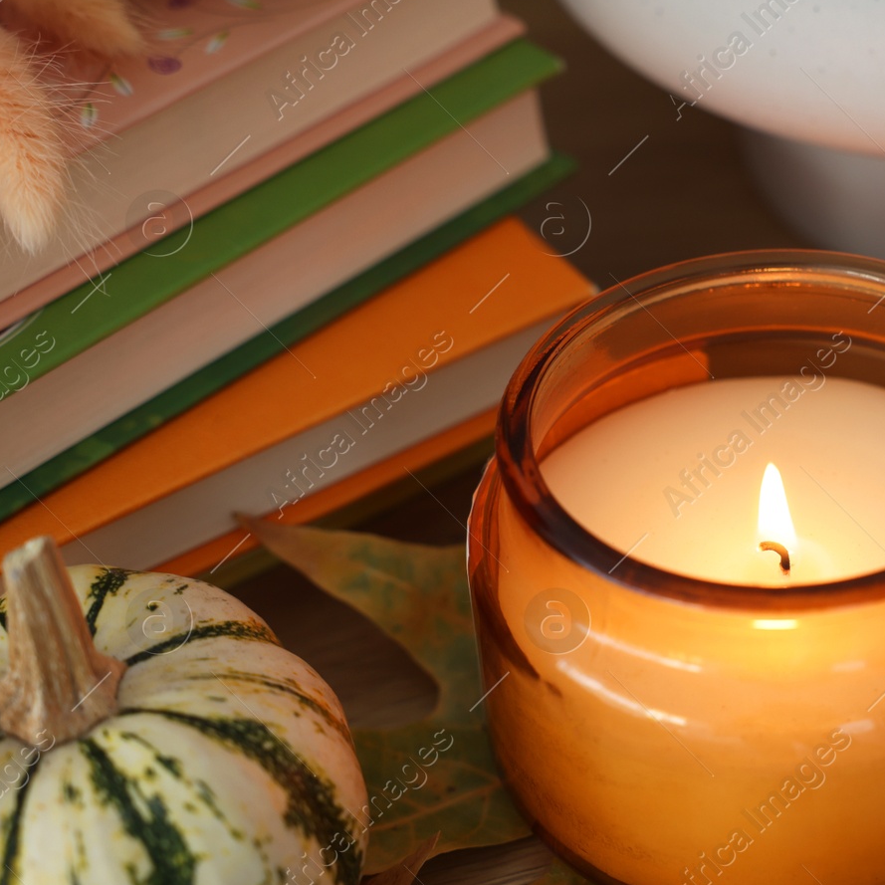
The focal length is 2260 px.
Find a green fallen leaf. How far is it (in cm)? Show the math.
Position in the image: (440, 643)
Endpoints: (363, 536), (462, 847)
Size in pixels = √((462 - 363)² + (847 - 536)²) = 326 px
True size ≈ 5.5 cm
Distance from the camera = focal length · true size / size in pixels = 2260 · 5.5 / 326 = 38.1 cm
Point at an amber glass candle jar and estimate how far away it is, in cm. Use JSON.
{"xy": [761, 653], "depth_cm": 32.0}
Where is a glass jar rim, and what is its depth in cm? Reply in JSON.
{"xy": [814, 594], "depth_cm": 31.1}
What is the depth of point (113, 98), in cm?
37.6
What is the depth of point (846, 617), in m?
0.317
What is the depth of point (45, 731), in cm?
31.3
